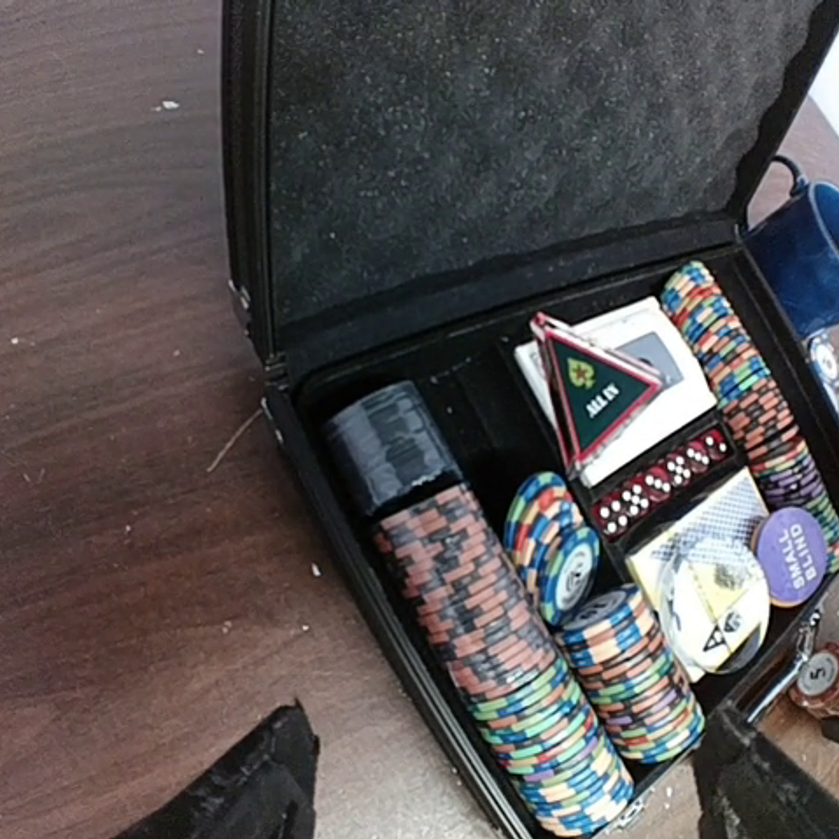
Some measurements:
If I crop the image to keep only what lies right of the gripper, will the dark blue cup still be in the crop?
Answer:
yes
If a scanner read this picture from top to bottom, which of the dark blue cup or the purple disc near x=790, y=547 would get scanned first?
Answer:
the dark blue cup
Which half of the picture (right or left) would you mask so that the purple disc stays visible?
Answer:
left
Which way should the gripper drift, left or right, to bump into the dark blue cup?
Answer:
right
